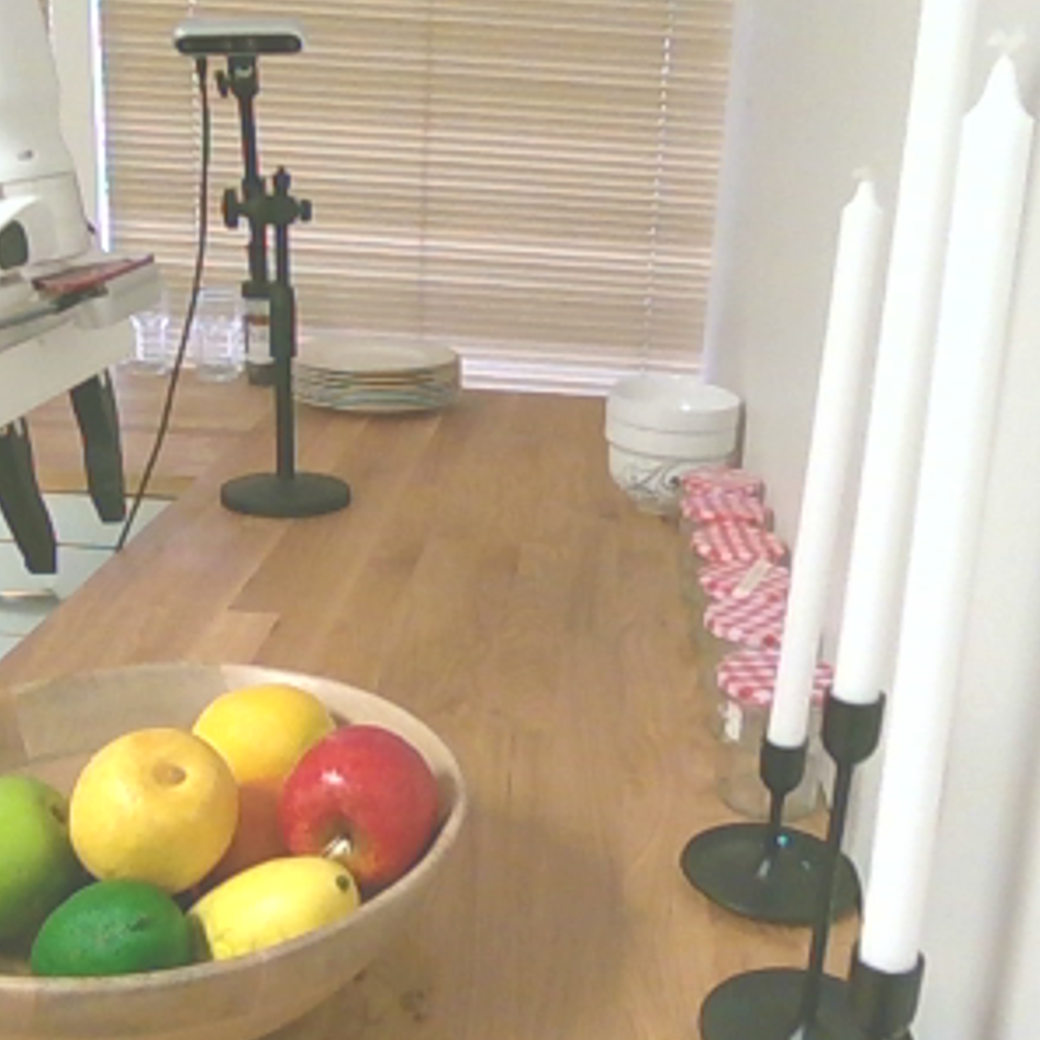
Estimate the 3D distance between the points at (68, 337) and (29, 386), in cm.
5.5
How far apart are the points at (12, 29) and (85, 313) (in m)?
0.17
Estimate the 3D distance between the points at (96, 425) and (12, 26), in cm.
24.2
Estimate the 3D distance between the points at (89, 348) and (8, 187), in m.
0.12
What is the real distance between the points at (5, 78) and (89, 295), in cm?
14.9
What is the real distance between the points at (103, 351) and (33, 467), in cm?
10.3
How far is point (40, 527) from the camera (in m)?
0.79
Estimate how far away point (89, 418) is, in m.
0.86
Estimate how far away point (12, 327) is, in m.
0.76
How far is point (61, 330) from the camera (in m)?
0.81
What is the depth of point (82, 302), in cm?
83.5
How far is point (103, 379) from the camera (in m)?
0.87
